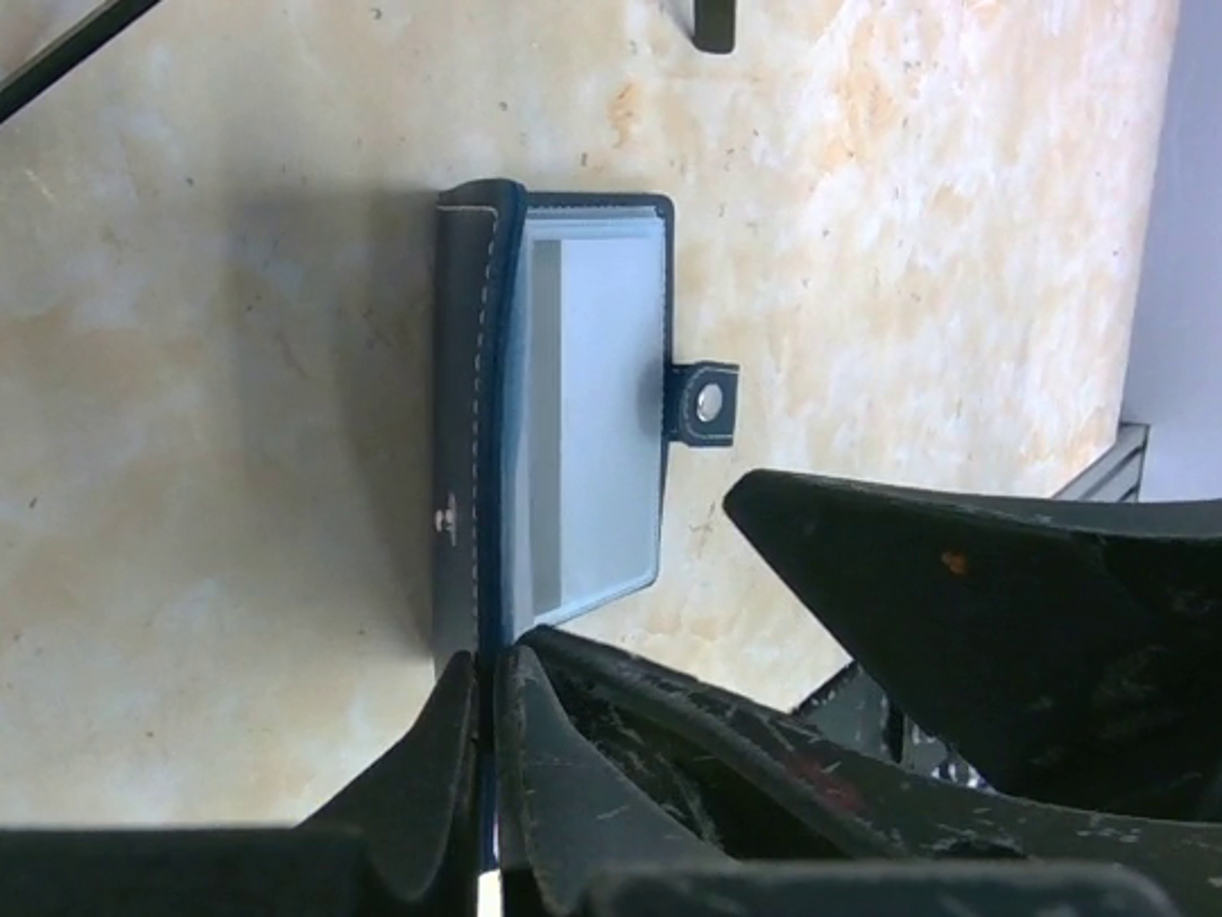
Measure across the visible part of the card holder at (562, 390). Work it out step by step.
True span ≈ 9.7 cm
Edge pixels: (584, 193), (584, 610)
Span in the image = 610 - 193 = 417 px
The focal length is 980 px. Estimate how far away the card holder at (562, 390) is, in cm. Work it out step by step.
Depth = focal length · true span / span in the image = 980 · 9.7 / 417 = 22.8 cm
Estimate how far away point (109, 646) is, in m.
0.17
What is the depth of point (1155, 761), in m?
0.15
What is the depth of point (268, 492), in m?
0.18
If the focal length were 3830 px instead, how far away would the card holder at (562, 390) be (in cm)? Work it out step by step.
Depth = focal length · true span / span in the image = 3830 · 9.7 / 417 = 89.1 cm
